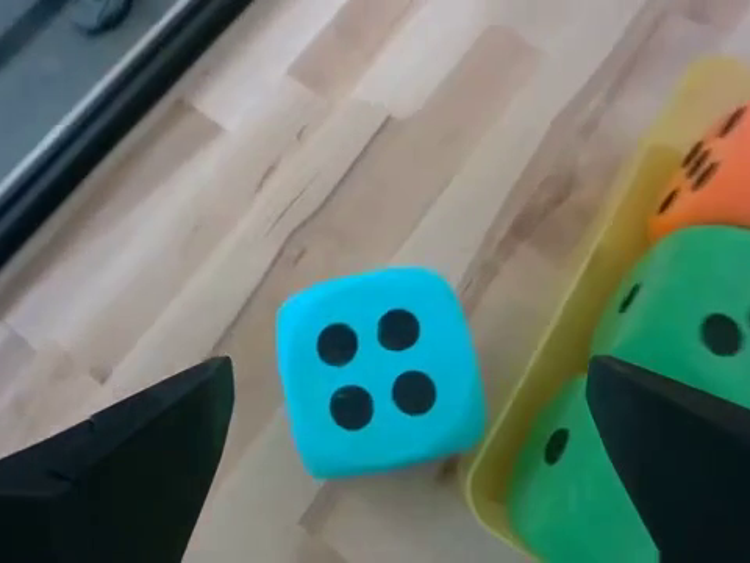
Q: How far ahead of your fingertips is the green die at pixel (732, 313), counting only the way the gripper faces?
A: around 8.8 cm
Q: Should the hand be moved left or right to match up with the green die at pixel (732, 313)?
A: right
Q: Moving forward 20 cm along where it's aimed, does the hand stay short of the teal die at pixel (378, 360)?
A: no
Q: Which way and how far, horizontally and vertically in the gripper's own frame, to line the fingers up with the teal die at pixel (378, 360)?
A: left by 0.6 cm, down by 4.2 cm
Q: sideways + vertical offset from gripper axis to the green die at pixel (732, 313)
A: right by 13.5 cm, down by 2.3 cm
